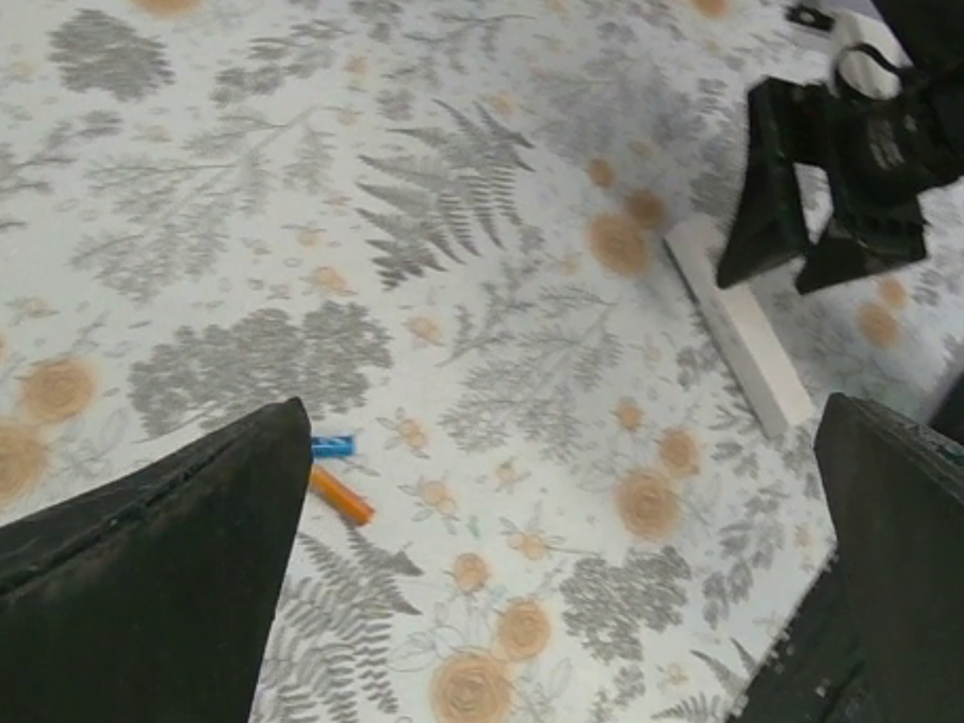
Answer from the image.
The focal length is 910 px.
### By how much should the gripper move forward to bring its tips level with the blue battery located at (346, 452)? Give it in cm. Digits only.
15.4

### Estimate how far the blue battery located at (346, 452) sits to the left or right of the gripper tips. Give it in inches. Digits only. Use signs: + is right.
-4.5

